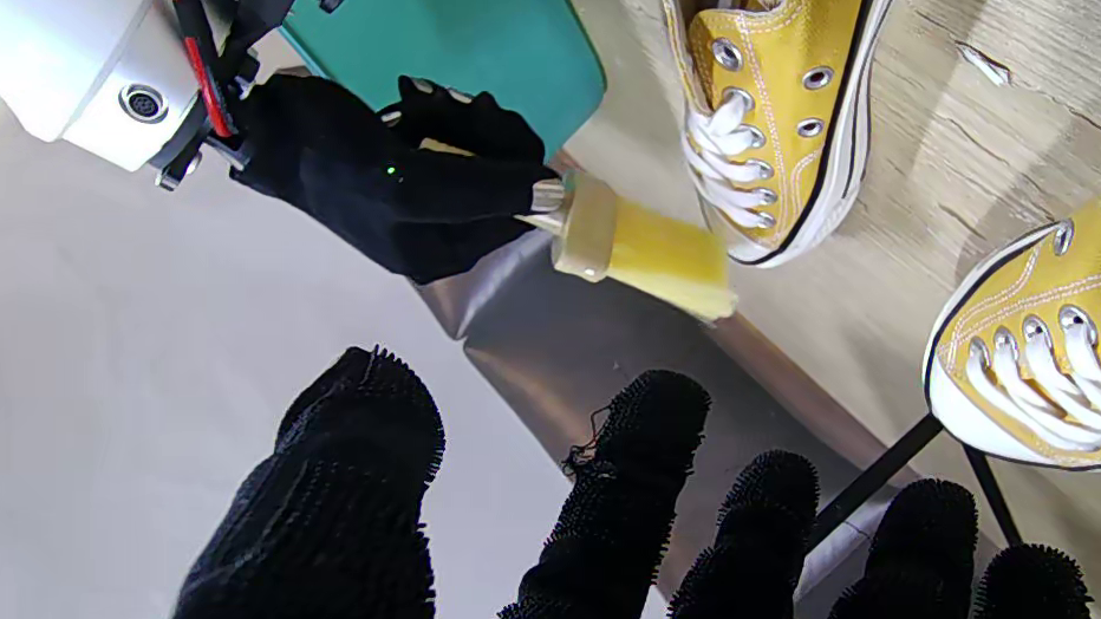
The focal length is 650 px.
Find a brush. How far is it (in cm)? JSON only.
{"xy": [638, 245], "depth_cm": 27.8}
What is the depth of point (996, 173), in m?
0.214
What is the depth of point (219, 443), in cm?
65.0
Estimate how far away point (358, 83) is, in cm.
35.8
